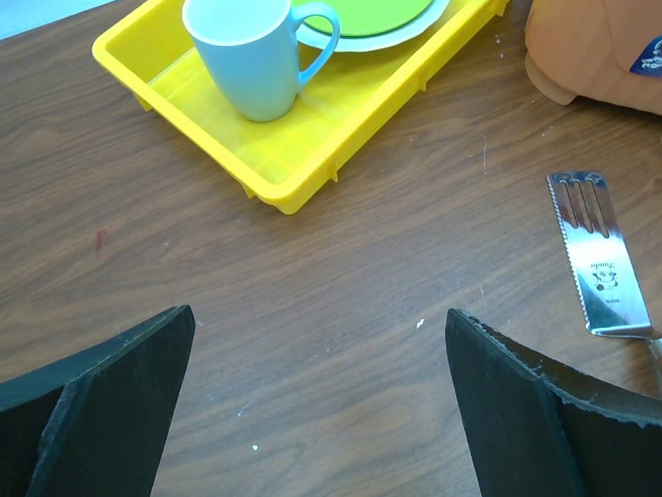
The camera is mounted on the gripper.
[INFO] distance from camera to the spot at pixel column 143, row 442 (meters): 0.113
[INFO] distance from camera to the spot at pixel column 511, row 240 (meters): 0.350
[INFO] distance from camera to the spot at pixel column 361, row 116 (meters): 0.335
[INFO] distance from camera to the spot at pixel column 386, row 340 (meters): 0.330
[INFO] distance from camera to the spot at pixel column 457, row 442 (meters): 0.300
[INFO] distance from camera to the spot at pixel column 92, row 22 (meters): 0.486
